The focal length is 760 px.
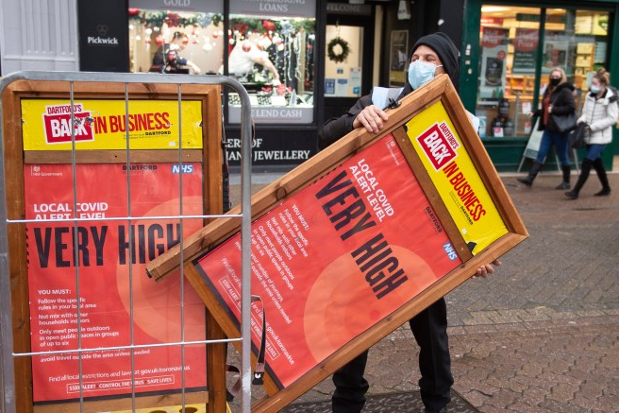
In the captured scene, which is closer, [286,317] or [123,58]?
[286,317]

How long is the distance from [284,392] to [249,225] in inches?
33.2

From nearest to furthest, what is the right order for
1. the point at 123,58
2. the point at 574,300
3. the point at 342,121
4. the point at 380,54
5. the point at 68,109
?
the point at 68,109, the point at 342,121, the point at 574,300, the point at 123,58, the point at 380,54

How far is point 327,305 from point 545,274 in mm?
4465

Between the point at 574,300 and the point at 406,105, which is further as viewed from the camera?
the point at 574,300

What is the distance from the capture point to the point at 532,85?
13.3 m

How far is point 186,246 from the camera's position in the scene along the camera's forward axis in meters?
3.05

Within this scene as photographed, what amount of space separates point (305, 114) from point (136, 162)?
934cm

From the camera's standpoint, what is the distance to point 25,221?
9.11ft

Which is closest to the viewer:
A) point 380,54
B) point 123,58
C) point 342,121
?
point 342,121

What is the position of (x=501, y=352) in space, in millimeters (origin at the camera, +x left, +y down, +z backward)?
(-1346, 1019, -5258)

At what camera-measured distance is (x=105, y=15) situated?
34.8 ft

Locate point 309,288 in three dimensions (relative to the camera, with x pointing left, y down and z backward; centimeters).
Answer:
(0, 36, -330)

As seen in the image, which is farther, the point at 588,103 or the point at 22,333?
the point at 588,103

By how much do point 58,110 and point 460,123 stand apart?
165 centimetres

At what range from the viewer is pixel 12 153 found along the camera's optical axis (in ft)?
9.54

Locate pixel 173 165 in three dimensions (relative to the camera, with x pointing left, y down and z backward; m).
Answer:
(0.55, -0.16, -3.09)

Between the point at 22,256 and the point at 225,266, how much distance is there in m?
0.77

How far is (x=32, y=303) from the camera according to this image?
119 inches

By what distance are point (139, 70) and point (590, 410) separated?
8432mm

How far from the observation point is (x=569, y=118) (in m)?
11.6

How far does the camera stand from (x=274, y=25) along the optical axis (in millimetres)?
11790

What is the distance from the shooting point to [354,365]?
149 inches
